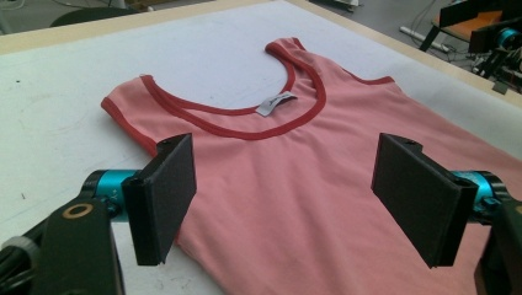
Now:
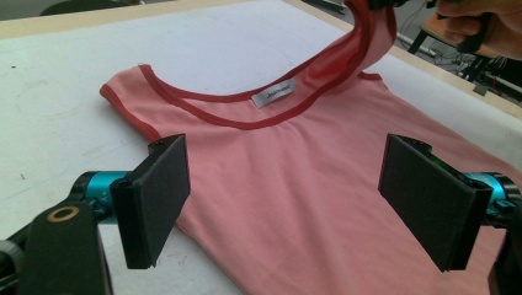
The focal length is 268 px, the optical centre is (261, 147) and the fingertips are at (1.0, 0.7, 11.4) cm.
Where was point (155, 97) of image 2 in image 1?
[157, 109]
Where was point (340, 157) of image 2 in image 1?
[352, 167]
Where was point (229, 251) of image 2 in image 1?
[234, 274]
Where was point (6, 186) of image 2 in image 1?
[6, 206]
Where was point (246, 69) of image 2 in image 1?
[252, 75]
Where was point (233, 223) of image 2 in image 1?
[238, 243]
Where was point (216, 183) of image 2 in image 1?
[220, 200]
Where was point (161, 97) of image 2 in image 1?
[164, 109]
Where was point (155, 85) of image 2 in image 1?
[157, 96]
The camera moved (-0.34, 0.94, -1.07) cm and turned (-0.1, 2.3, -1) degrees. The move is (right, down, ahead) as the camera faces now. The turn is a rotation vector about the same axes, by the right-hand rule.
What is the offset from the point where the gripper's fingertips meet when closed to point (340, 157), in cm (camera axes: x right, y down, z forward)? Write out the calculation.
Same point in image 1: (352, 167)
Lens distortion: small
Corrected for the turn = (352, 167) rotated by (0.1, -2.3, 1) degrees = (340, 168)
Disparity in y = 168 - 157 = 11 px
Pixels from centre = 168 - 147 = 21 px
Depth = (focal length · move down - pixels from centre · move ahead) / disparity = (268 · 0.94 - 21 · (-1.07)) / 11 = (251.92 - (-22.47)) / 11 = 274.39 / 11 = 24.9 cm
Right of the camera = (x - centre x) · depth / focal length = (340 - 261) · 24.9 / 268 = 7.3 cm
Down from the camera = (y - centre y) · depth / focal length = (157 - 147) · 24.9 / 268 = 0.9 cm
From the fingertips = (right, down, depth) - fingertips = (7.3, 0.9, 24.9) - (1.0, 0.7, 11.4) = (6.3, 0.2, 13.5) cm
Between the fingers? no
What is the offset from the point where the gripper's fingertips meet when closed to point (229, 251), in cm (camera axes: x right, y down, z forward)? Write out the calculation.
Same point in image 1: (234, 274)
Lens distortion: small
Corrected for the turn = (234, 274) rotated by (0.1, -2.3, 1) degrees = (221, 273)
Disparity in y = 273 - 251 = 22 px
Pixels from centre = 273 - 147 = 126 px
Depth = (focal length · move down - pixels from centre · move ahead) / disparity = (268 · 0.94 - 126 · (-1.07)) / 22 = (251.92 - (-134.82)) / 22 = 386.74 / 22 = 17.6 cm
Right of the camera = (x - centre x) · depth / focal length = (229 - 261) · 17.6 / 268 = -2.1 cm
Down from the camera = (y - centre y) · depth / focal length = (251 - 147) · 17.6 / 268 = 6.8 cm
From the fingertips = (right, down, depth) - fingertips = (-2.1, 6.8, 17.6) - (1.0, 0.7, 11.4) = (-3.1, 6.1, 6.2) cm
Between the fingers? no
